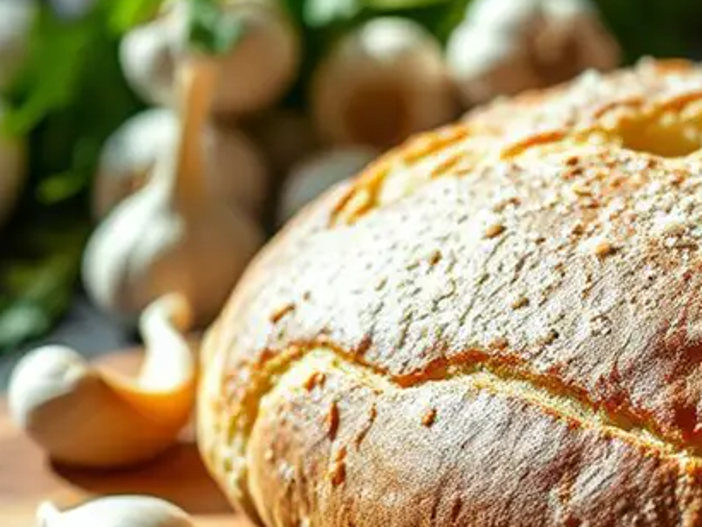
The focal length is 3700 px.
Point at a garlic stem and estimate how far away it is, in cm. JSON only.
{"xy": [192, 132], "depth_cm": 86.9}
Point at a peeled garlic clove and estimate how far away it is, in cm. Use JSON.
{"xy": [107, 397], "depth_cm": 75.4}
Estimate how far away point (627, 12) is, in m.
1.059
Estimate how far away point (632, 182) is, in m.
0.702
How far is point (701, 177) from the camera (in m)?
0.700
